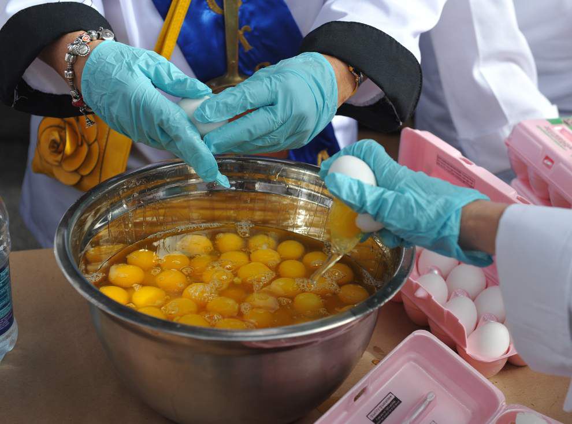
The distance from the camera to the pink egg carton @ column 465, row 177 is 110.5 cm.
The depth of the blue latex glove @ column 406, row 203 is 81.5 cm.
